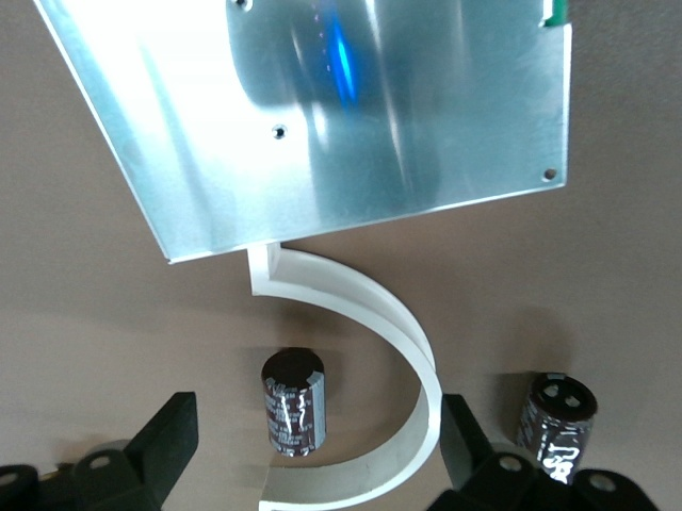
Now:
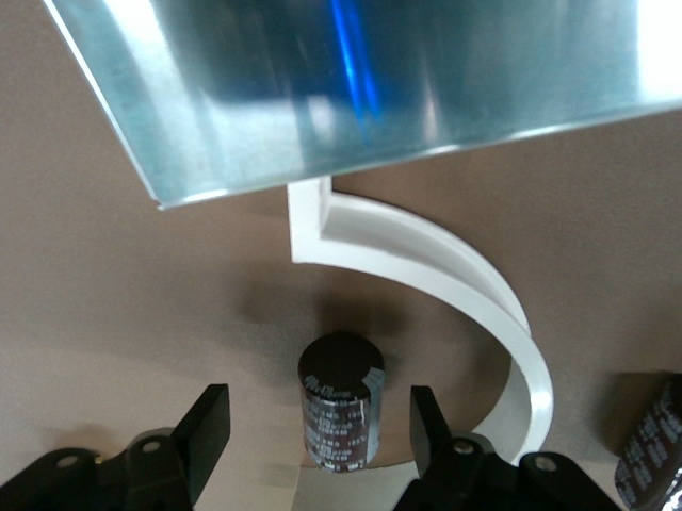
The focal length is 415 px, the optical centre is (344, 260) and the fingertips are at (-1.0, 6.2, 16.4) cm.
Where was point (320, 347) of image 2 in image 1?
[278, 358]
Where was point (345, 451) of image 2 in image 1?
[297, 437]
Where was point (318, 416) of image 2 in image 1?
[275, 407]
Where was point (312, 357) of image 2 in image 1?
[271, 365]
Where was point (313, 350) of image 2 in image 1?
[273, 361]
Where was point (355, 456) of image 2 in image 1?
[305, 441]
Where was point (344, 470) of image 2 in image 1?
[298, 453]
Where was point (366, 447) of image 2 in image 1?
[313, 434]
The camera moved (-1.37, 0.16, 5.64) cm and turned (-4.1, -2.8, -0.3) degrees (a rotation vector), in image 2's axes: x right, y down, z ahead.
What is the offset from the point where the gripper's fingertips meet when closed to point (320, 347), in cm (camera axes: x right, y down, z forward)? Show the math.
In image 1: (278, 358)
Lens distortion: small
With the camera's turn undone = (278, 358) rotated by (4.1, 2.8, 0.3) degrees = (299, 326)
Disparity in x = 299 - 320 = -21 px
Pixels from centre = 299 - 344 = -45 px
Depth = (focal length * move right - pixels from centre * move ahead) / disparity = (415 * (-1.37) - (-45) * 5.64) / (-21) = (-568.55 - (-253.8)) / (-21) = -314.75 / (-21) = 15.0 cm
Right of the camera = (x - centre x) * depth / focal length = (320 - 344) * 15.0 / 415 = -0.9 cm
Down from the camera = (y - centre y) * depth / focal length = (347 - 260) * 15.0 / 415 = 3.1 cm
From the fingertips = (right, down, depth) - fingertips = (-0.9, 3.1, 15.0) - (-1.0, 6.2, 16.4) = (0.1, -3.1, -1.4) cm
If I closed now, would that point be between the fingertips? no
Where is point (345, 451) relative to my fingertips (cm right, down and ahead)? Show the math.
In image 1: (297, 437)
Lens distortion: small
With the camera's turn undone = (297, 437) rotated by (4.1, 2.8, 0.3) degrees = (318, 402)
Disparity in y = 402 - 451 = -49 px
Pixels from centre = 402 - 260 = 142 px
Depth = (focal length * move down - pixels from centre * move ahead) / disparity = (415 * 0.16 - 142 * 5.64) / (-49) = (66.4 - 800.88) / (-49) = -734.48 / (-49) = 15.0 cm
Right of the camera = (x - centre x) * depth / focal length = (345 - 344) * 15.0 / 415 = 0.0 cm
Down from the camera = (y - centre y) * depth / focal length = (451 - 260) * 15.0 / 415 = 6.9 cm
From the fingertips = (right, down, depth) - fingertips = (0.0, 6.9, 15.0) - (-1.0, 6.2, 16.4) = (1.0, 0.7, -1.4) cm
If I closed now, would that point be between the fingertips? yes
